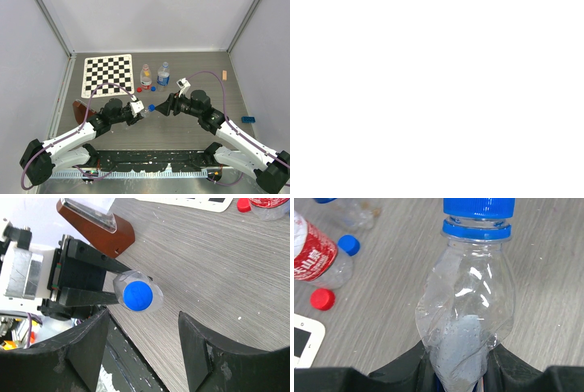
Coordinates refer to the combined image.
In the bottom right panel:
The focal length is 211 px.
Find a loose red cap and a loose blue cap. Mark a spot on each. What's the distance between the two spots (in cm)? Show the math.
Loose red cap: pixel (322, 299), depth ≈ 29.4 cm
Loose blue cap: pixel (348, 245), depth ≈ 31.0 cm
Gap across the image ≈ 8.5 cm
Depth gap = 31.0 − 29.4 = 1.6 cm
Distance = √(gap across the image² + depth gap²) = √(8.5² + 1.6²) = 8.6 cm
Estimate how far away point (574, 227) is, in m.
0.290
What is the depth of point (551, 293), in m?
0.272
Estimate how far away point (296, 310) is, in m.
0.308
